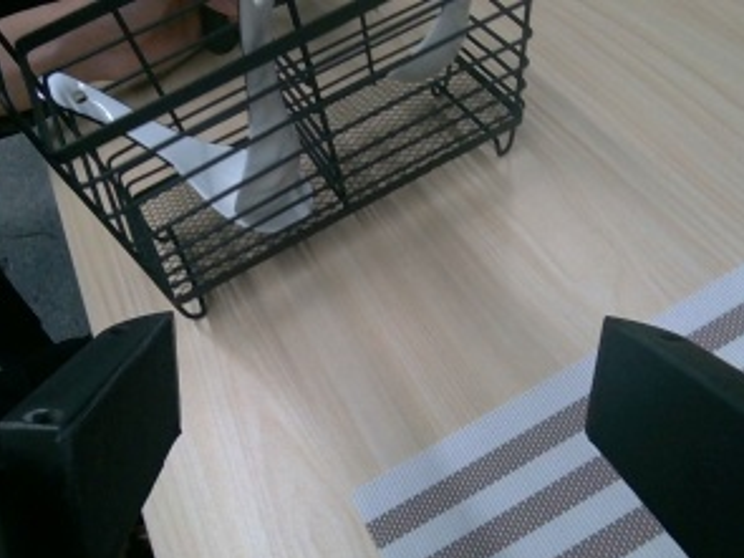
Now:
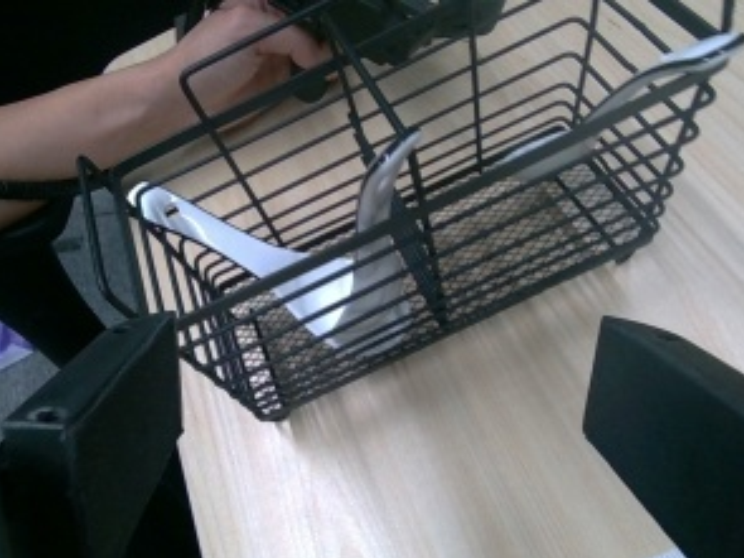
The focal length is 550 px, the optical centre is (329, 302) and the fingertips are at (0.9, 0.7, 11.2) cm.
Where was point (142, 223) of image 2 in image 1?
[51, 103]
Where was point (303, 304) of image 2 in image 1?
[209, 183]
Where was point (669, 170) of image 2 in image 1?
[523, 62]
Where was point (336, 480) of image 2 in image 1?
[254, 362]
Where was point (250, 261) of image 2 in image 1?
[157, 144]
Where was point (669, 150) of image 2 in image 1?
[521, 42]
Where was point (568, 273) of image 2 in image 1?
[449, 156]
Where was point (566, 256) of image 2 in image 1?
[447, 145]
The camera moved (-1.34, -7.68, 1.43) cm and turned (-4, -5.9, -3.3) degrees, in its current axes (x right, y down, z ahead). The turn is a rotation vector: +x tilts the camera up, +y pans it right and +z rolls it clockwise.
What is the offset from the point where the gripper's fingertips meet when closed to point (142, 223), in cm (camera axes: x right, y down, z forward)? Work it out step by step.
In image 1: (51, 103)
Lens distortion: small
Without the rotation = (51, 103) rotated by (4, 5.9, 3.3) degrees = (125, 54)
Shift in y = 54 − 223 = -169 px
Pixels from centre = 54 − 302 = -248 px
Depth = (focal length × move down − pixels from centre × move ahead) / shift = (550 × (-7.68) − (-248) × 1.43) / (-169) = (-4224 − (-354.64)) / (-169) = -3869.36 / (-169) = 22.9 cm
Right of the camera = (x − centre x) × depth / focal length = (142 − 329) × 22.9 / 550 = -7.8 cm
Down from the camera = (y − centre y) × depth / focal length = (223 − 302) × 22.9 / 550 = -3.3 cm
From the fingertips = (right, down, depth) − fingertips = (-7.8, -3.3, 22.9) − (0.9, 0.7, 11.2) = (-8.7, -4.0, 11.7) cm
Between the fingers? no
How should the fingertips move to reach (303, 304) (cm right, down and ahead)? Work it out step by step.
In image 1: (209, 183)
Lens distortion: small
Without the rotation = (209, 183) rotated by (4, 5.9, 3.3) degrees = (274, 139)
Shift in y = 139 − 304 = -165 px
Pixels from centre = 139 − 302 = -163 px
Depth = (focal length × move down − pixels from centre × move ahead) / shift = (550 × (-7.68) − (-163) × 1.43) / (-165) = (-4224 − (-233.09)) / (-165) = -3990.91 / (-165) = 24.2 cm
Right of the camera = (x − centre x) × depth / focal length = (303 − 329) × 24.2 / 550 = -1.1 cm
Down from the camera = (y − centre y) × depth / focal length = (304 − 302) × 24.2 / 550 = 0.1 cm
From the fingertips = (right, down, depth) − fingertips = (-1.1, 0.1, 24.2) − (0.9, 0.7, 11.2) = (-2.0, -0.6, 13.0) cm
Between the fingers? no
